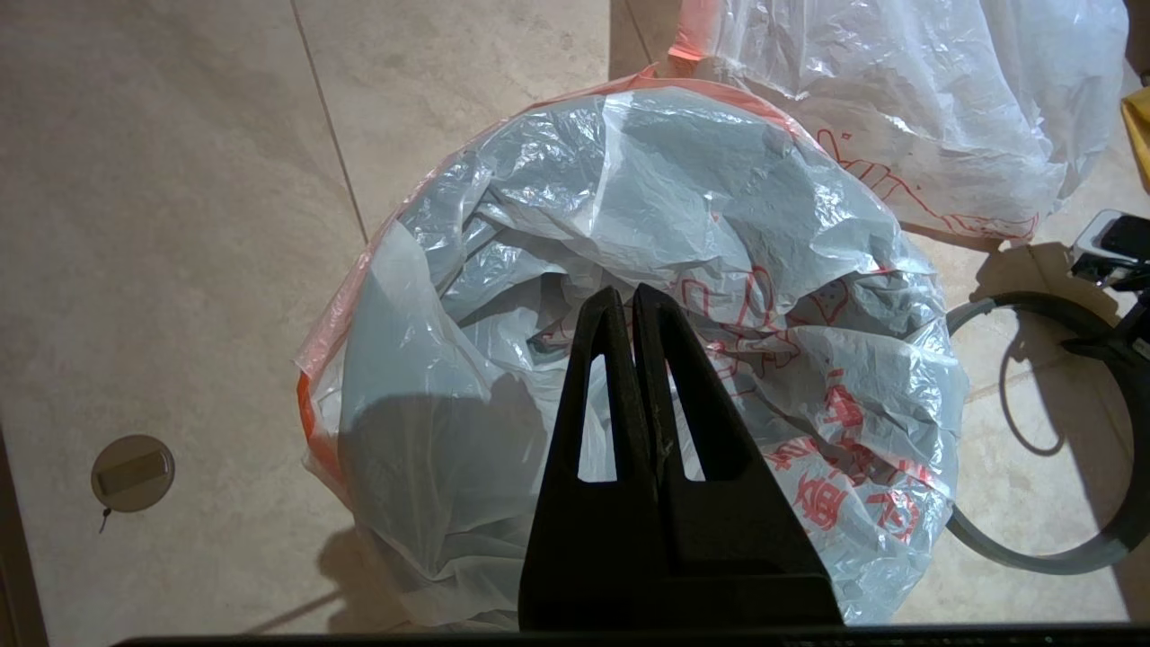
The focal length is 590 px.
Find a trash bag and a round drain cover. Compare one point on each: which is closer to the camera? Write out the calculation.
Trash bag: pixel (952, 95), depth ≈ 40.1 cm
Round drain cover: pixel (133, 470), depth ≈ 46.2 cm
Compare the depths: 40.1 < 46.2
Closer: trash bag
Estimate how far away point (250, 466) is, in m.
0.473
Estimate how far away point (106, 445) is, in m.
0.465
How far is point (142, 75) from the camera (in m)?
0.525
